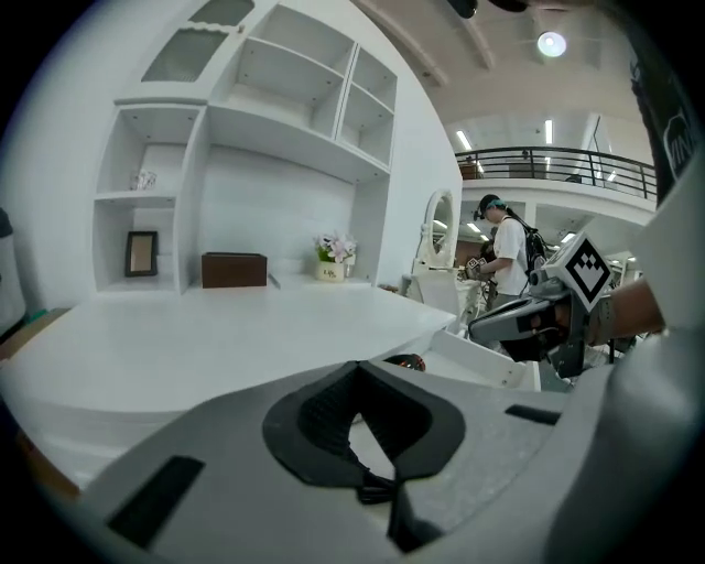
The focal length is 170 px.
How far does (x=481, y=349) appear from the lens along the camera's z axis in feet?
1.260

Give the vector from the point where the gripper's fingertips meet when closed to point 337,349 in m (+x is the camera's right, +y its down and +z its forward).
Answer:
(-0.033, 0.054, 0.139)

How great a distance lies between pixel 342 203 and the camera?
0.819 metres

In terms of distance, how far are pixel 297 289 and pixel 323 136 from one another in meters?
0.520

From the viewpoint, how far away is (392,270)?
1.204 meters

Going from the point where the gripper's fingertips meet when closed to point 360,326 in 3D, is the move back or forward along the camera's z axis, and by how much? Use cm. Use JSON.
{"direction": "forward", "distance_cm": 23.2}

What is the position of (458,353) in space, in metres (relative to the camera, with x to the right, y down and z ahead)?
(0.318, 0.218, 0.432)

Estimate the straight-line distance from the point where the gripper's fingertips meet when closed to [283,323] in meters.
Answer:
0.244

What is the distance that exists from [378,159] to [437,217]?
1140mm

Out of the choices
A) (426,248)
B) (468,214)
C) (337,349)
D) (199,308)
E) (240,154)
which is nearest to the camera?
(337,349)

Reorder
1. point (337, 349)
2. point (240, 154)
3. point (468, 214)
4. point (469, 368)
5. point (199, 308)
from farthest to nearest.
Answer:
1. point (468, 214)
2. point (240, 154)
3. point (469, 368)
4. point (199, 308)
5. point (337, 349)

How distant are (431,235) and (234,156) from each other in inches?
57.59

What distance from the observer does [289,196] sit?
65.3 cm

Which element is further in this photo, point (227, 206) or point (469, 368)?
point (227, 206)

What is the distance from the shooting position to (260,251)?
0.635 metres

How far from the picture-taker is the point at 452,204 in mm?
1521

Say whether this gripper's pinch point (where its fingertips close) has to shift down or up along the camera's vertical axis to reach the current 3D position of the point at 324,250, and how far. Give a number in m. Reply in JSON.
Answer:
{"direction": "up", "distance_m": 0.170}

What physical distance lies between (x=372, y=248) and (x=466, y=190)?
3.907m

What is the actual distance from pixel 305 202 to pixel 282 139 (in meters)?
0.293

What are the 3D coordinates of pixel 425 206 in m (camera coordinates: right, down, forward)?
(0.631, -0.656, 1.319)

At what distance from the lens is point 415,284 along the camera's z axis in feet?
4.063

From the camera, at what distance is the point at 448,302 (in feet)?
2.650

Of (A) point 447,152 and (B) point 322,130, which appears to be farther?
(A) point 447,152

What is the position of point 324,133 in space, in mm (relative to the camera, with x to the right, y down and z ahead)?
(-107, -540, 486)

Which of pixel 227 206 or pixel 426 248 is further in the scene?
pixel 426 248

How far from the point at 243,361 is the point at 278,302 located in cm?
23.5

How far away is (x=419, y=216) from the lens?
1.279 metres
